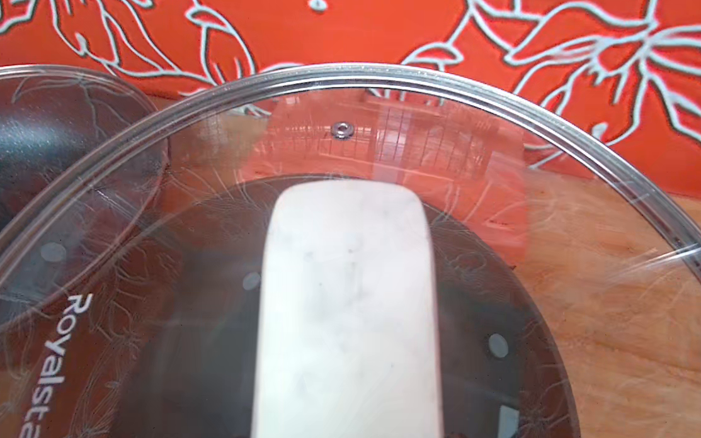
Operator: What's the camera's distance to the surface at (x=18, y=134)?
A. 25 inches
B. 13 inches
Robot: B
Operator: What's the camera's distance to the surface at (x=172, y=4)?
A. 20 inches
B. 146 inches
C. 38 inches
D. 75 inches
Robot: A
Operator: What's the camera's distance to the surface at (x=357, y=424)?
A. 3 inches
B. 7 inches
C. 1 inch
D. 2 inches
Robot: A
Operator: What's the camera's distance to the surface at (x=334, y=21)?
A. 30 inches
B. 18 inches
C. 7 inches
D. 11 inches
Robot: B
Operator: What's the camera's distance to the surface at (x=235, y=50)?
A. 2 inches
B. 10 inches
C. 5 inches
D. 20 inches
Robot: D
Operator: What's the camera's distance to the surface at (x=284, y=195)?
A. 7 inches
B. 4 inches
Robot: B
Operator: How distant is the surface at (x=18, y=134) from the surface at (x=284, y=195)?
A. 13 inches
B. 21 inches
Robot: A
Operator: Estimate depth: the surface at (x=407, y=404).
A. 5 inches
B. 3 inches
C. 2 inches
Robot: B
